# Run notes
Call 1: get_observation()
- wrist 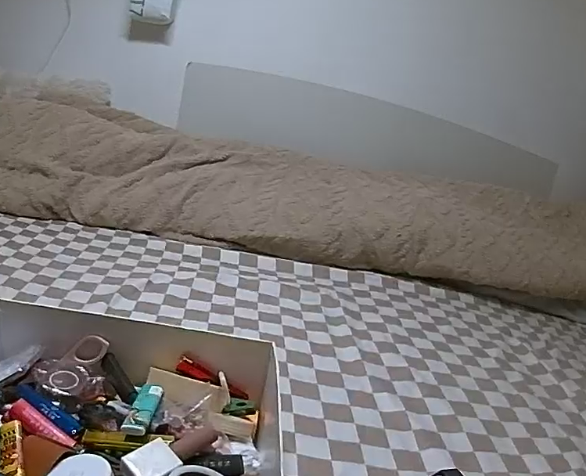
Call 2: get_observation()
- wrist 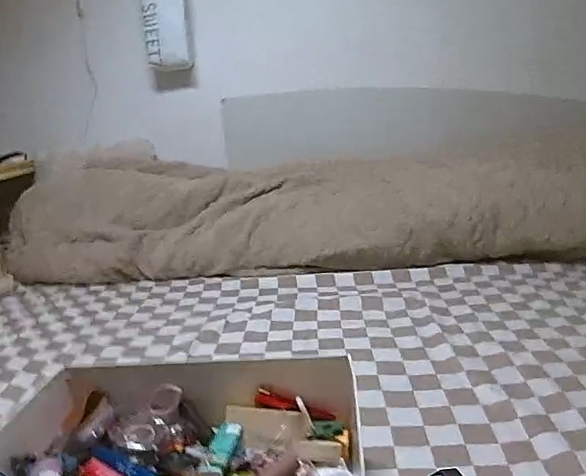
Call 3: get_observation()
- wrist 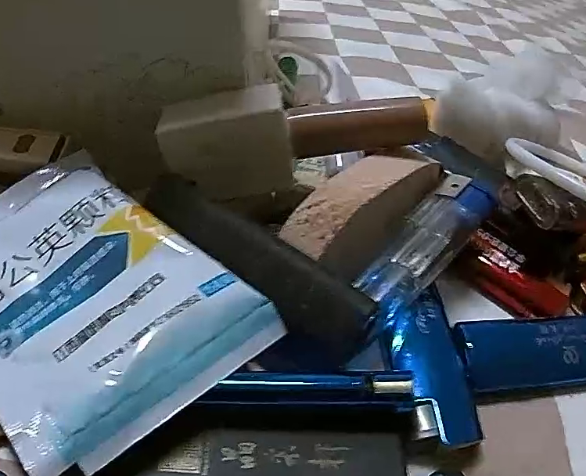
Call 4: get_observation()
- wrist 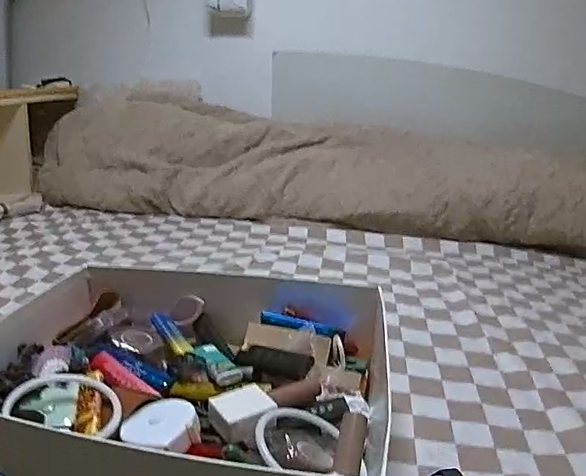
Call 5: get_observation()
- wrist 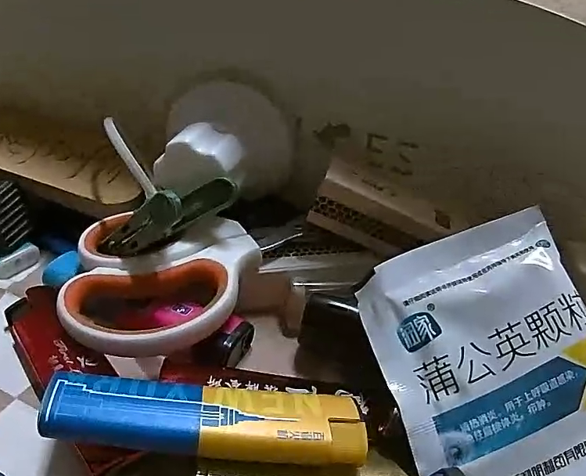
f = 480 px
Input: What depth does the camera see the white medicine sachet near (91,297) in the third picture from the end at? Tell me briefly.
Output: Maybe 11 centimetres.
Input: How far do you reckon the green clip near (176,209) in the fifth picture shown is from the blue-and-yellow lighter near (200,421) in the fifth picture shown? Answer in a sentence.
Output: That's roughly 6 centimetres.
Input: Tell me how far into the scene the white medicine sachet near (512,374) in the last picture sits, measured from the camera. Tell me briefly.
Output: Somewhere near 12 centimetres.
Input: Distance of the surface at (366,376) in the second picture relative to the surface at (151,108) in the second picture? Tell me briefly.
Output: 104 centimetres
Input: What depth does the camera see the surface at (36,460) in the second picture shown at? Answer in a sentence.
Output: I'd estimate 35 centimetres.
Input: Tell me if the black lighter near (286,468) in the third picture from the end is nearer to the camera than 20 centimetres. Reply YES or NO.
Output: YES.
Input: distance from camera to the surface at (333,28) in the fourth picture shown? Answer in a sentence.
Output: It's roughly 126 centimetres from the lens.
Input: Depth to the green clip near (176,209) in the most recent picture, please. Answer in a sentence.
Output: The camera is 13 centimetres from the green clip near (176,209) in the most recent picture.
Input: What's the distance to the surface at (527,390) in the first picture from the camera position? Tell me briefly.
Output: 72 centimetres or so.
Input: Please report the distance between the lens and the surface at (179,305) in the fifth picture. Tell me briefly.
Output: 15 centimetres from the camera.
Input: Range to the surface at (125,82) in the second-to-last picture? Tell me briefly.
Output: Depth: 137 centimetres.
